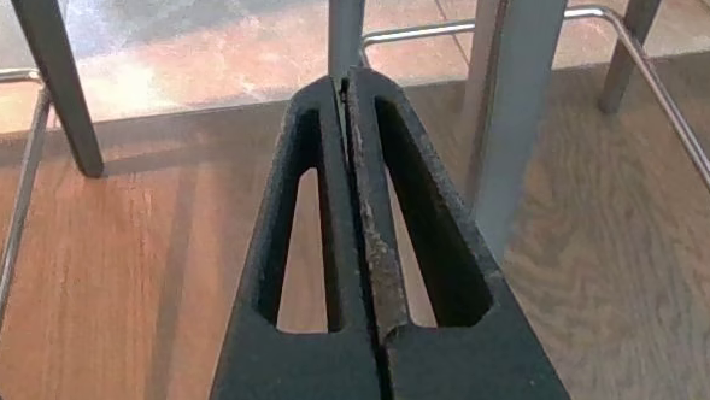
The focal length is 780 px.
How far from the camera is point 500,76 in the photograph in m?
0.45

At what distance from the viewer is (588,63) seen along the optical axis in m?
1.17

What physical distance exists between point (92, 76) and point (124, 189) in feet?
0.78

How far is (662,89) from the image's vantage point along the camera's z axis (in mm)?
951

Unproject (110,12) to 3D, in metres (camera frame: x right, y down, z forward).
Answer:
(-0.398, -0.302, 1.205)

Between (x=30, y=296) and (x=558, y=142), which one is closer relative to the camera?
(x=30, y=296)

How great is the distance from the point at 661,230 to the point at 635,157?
0.12 meters

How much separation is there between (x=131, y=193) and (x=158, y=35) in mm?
318

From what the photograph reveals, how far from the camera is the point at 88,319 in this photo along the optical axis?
0.85m

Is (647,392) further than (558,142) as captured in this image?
No

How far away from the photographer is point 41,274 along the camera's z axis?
88.8 centimetres

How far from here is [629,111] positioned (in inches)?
43.34

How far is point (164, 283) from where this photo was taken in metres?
0.89

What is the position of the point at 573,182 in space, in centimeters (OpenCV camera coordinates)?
(27.4, -2.4, 101.3)

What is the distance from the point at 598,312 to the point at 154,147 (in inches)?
22.93

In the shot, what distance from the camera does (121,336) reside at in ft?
2.77

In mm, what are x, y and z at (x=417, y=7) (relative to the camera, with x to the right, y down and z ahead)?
(98, -310, 1239)

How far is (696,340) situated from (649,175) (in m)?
0.23

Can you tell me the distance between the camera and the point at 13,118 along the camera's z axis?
1.03 metres

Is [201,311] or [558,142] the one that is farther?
[558,142]

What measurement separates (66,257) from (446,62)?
60.7 cm
